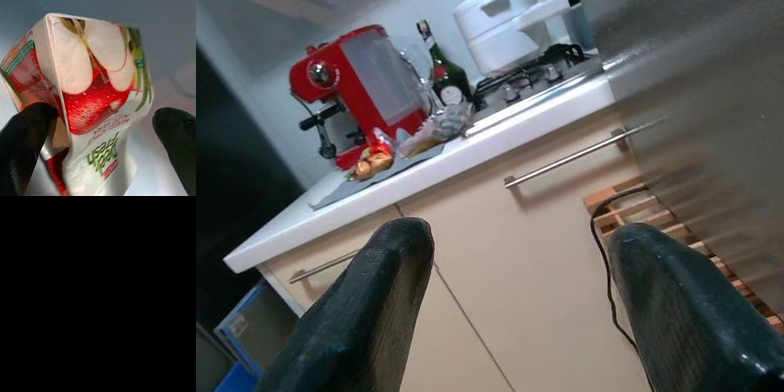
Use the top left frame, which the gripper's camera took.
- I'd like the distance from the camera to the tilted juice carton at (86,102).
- About 80 mm
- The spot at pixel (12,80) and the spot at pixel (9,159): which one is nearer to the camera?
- The spot at pixel (9,159)
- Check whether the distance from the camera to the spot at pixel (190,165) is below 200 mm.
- Yep
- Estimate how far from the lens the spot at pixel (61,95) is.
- About 74 mm
